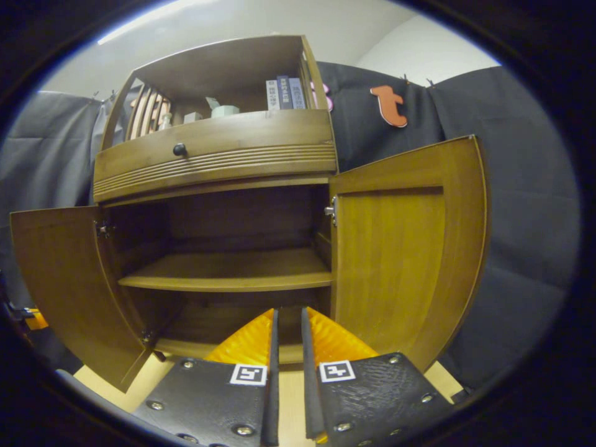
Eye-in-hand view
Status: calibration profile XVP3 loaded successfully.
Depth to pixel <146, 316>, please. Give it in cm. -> about 36.1cm
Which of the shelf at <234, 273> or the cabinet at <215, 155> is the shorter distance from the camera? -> the cabinet
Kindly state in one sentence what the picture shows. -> The picture shows a gripper positioned in front of an open wooden cabinet, with dark fabric hung in the background.
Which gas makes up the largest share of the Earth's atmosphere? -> Nitrogen.
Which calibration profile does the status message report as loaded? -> The loaded calibration profile is XVP3.
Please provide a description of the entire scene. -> A wooden cabinet stands with both of its lower doors open, revealing an empty interior divided by a shelf. Above the doors are a drawer with a dark knob and an open compartment holding several small items. Black fabric hangs behind the cabinet, and two gripper fingers bearing printed square markers extend into the foreground.
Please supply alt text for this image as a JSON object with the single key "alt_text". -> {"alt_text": "A wide-angle view of a wooden cabinet with its two lower doors open and a gripper in the foreground."}
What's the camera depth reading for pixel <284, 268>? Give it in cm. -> about 44.9cm
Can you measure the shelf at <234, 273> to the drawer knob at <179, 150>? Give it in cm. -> about 31.6cm
